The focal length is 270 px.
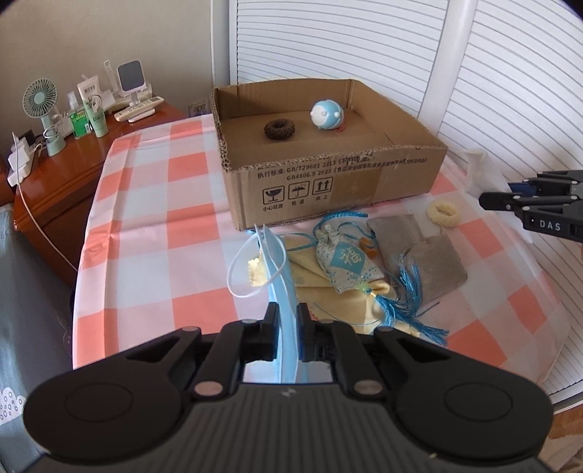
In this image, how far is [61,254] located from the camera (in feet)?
1.477

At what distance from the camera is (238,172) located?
214 millimetres

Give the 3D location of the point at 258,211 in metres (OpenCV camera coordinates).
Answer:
(-0.028, -0.031, 0.258)

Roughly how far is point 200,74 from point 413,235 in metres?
0.974

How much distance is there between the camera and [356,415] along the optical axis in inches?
1.90

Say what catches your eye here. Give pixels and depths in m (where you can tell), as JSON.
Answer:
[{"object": "box", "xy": [328, 182], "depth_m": 0.255}, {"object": "mask", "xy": [281, 277]}, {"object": "yellow cloth", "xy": [328, 291], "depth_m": 0.233}, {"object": "bench", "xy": [153, 218], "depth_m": 0.280}]

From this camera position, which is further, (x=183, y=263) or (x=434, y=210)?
(x=434, y=210)

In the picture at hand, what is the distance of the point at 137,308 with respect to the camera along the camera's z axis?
21.4 cm

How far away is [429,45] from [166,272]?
1.963 ft

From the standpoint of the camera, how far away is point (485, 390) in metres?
0.047

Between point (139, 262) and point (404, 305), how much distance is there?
25.3 centimetres

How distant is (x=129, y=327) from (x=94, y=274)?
79mm

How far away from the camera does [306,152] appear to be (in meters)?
0.336

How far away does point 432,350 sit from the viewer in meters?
0.072

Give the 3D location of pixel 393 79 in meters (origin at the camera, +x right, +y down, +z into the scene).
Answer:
(0.233, -0.365, 0.491)

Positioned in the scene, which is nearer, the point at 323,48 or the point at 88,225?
the point at 88,225

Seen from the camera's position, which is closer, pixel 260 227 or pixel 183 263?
pixel 183 263

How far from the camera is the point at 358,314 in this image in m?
0.218
